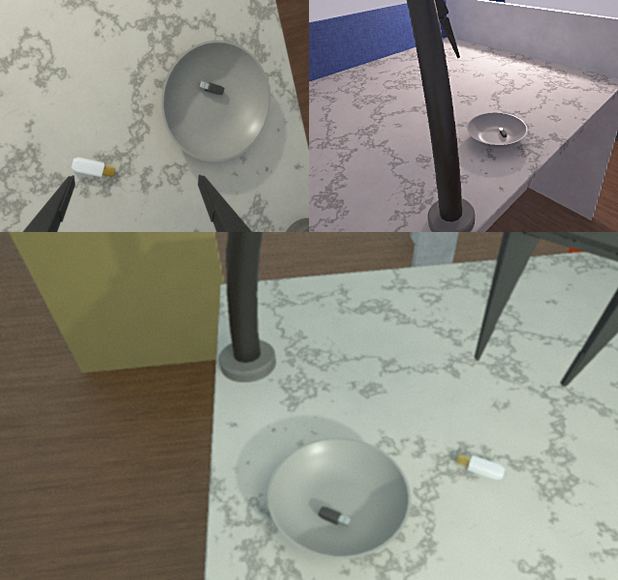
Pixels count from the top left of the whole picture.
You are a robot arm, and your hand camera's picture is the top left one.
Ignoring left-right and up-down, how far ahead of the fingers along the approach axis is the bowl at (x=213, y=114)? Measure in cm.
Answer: 21.9 cm
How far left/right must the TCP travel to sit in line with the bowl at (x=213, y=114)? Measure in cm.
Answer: right: 11.3 cm
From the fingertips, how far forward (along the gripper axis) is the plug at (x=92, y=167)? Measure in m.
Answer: 0.151 m
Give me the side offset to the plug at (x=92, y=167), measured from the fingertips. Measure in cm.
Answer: left: 5.5 cm
